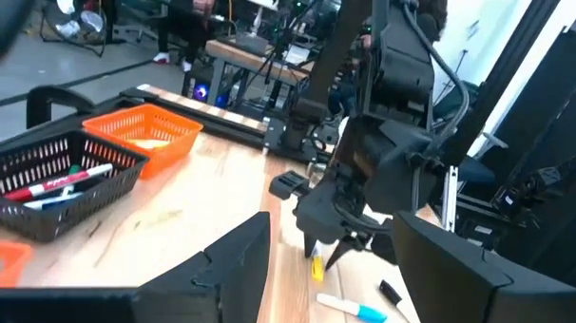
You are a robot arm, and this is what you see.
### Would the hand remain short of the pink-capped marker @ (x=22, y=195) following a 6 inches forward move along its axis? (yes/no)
yes

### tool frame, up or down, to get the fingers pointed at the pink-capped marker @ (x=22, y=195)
down

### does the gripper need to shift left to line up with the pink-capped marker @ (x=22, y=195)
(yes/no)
yes

